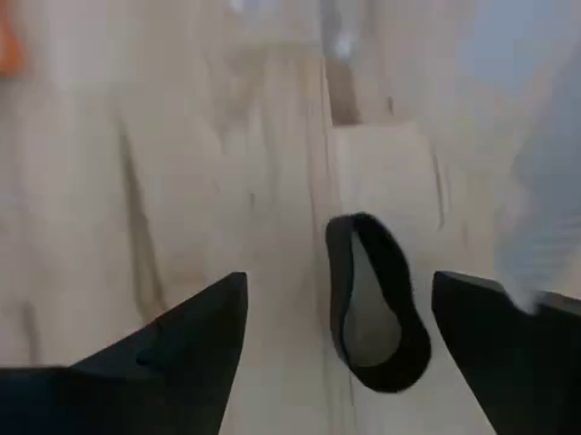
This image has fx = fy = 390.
Give me the depth of the spot at pixel (287, 152).
A: 0.496 m
B: 0.258 m
C: 0.134 m
-> C
I want to know how far the spot at pixel (263, 334) is from the spot at pixel (287, 152).
A: 0.097 m
B: 0.061 m
C: 0.152 m
D: 0.240 m
-> B
From this vantage point, how far off is the spot at pixel (22, 50)?
A: 0.227 m
B: 0.045 m
C: 0.132 m
D: 0.077 m
-> C
Which of the spot at pixel (168, 373) or the spot at pixel (568, 180) is the shorter distance from the camera?
A: the spot at pixel (568, 180)
B: the spot at pixel (168, 373)
-> B
Is the spot at pixel (263, 334) at less than 0.3 m from the camera?
A: Yes
B: No
-> A
I need to know: is the spot at pixel (402, 215) over 0.09 m from the camera?
A: No
B: Yes
-> B
